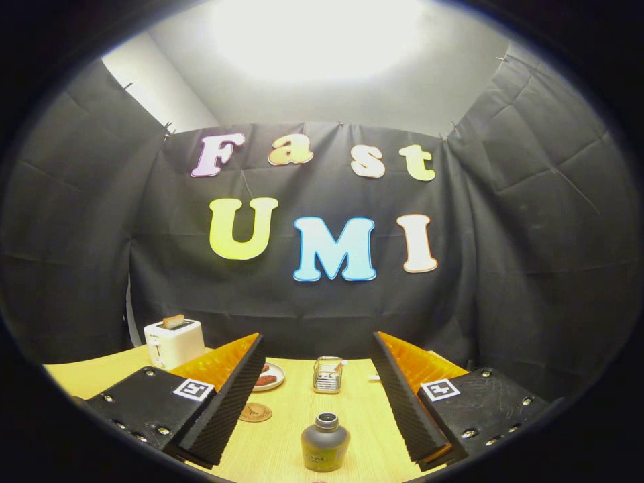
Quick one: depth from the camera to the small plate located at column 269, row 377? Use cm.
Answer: 49 cm
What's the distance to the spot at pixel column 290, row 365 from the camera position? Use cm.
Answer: 61 cm
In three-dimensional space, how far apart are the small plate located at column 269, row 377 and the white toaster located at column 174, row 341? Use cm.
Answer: 29 cm
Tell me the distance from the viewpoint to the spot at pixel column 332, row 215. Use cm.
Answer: 91 cm
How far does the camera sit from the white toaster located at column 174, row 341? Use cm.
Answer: 44 cm
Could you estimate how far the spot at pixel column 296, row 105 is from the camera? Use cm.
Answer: 195 cm
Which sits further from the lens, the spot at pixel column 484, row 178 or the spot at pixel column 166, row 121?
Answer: the spot at pixel column 166, row 121
